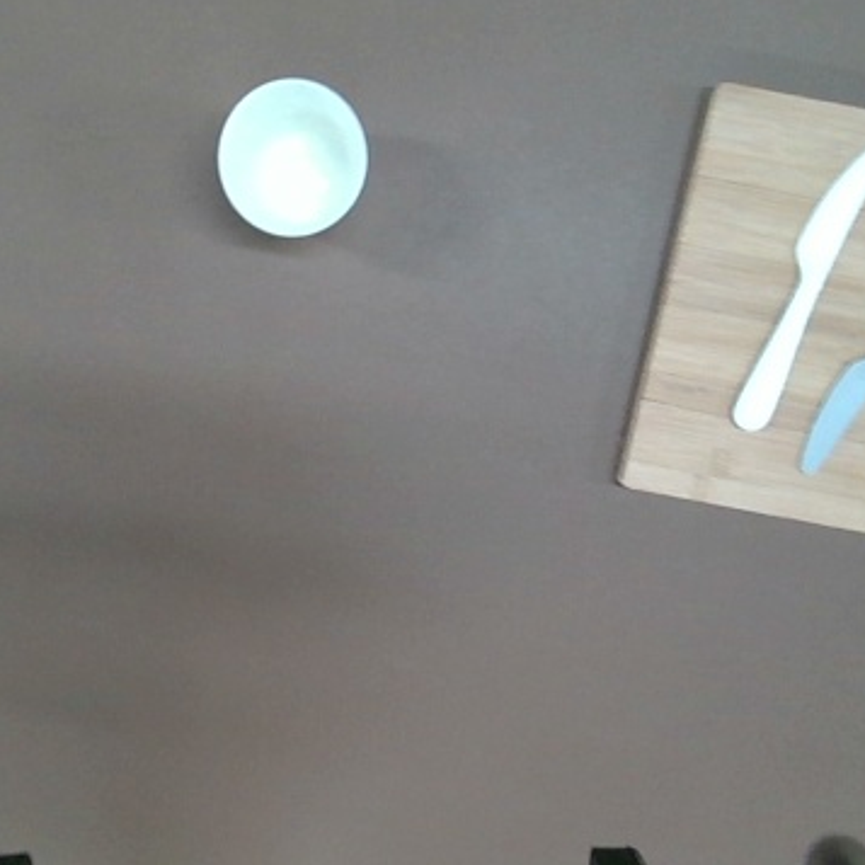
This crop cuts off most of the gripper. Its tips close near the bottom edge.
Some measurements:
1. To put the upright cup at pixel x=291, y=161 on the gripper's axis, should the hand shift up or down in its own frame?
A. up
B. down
A. up
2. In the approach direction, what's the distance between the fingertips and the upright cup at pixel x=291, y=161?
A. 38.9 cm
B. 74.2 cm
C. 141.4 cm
A. 38.9 cm
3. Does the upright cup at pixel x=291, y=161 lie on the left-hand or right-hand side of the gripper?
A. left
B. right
A. left
